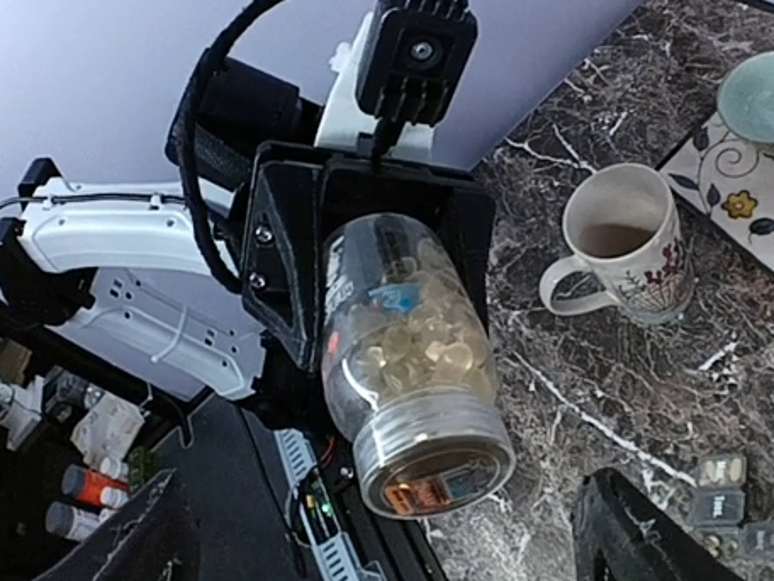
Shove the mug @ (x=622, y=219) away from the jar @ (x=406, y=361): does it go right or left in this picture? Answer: right
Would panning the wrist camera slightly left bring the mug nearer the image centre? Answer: no
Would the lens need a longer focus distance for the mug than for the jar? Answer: yes
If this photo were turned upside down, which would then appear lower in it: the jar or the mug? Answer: the mug
